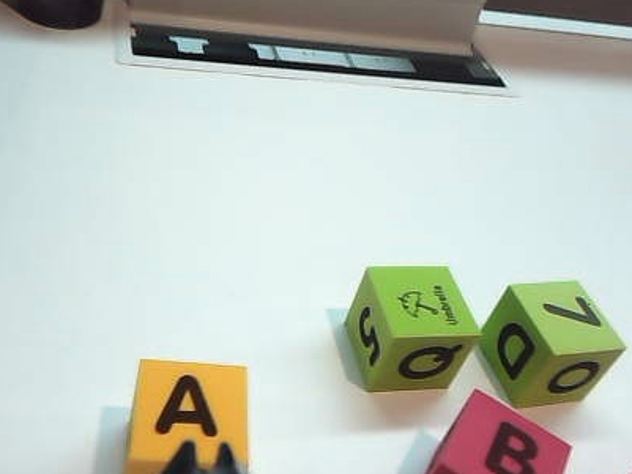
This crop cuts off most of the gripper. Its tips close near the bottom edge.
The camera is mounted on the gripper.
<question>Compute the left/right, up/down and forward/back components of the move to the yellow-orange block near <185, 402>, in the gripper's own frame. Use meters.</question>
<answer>Left by 0.031 meters / down by 0.157 meters / forward by 0.164 meters.</answer>
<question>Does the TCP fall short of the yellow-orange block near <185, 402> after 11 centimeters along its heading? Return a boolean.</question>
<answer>True</answer>
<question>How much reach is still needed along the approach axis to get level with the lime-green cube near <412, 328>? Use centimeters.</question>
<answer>22.9 centimeters.</answer>
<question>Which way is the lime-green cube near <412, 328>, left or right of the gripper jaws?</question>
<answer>Right.</answer>
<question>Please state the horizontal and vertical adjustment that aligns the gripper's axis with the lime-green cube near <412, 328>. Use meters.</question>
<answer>Right by 0.080 meters / down by 0.170 meters.</answer>
